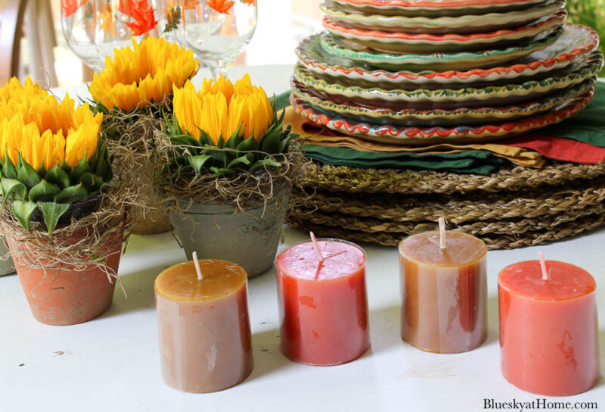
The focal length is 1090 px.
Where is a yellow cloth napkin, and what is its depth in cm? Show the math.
Position in the image: (383, 147)
Opposite edges: (286, 122), (544, 160)
Size in pixels = √((544 - 286)² + (160 - 122)²) = 261 px
Actual size ≈ 21.6 cm
Depth = focal length · actual size / size in pixels = 1090 · 21.6 / 261 = 90.2 cm
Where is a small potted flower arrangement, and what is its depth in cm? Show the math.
Position in the image: (226, 172)
Opposite edges: (211, 79), (249, 275)
Size in pixels = √((249 - 211)² + (275 - 79)²) = 200 px
Actual size ≈ 14.6 cm
Depth = focal length · actual size / size in pixels = 1090 · 14.6 / 200 = 79.6 cm
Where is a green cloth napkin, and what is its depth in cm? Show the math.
Position in the image: (407, 160)
Opposite edges: (305, 154), (504, 163)
Size in pixels = √((504 - 305)² + (163 - 154)²) = 199 px
Actual size ≈ 16.0 cm
Depth = focal length · actual size / size in pixels = 1090 · 16.0 / 199 = 87.6 cm
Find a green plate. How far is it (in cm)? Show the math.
Position in the image: (442, 113)
Opposite edges: (301, 100), (594, 84)
Size in pixels = √((594 - 301)² + (100 - 84)²) = 293 px
Actual size ≈ 23.3 cm
Depth = focal length · actual size / size in pixels = 1090 · 23.3 / 293 = 86.7 cm
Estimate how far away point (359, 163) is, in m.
0.886
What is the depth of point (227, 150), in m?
0.782
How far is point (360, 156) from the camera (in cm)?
88.6
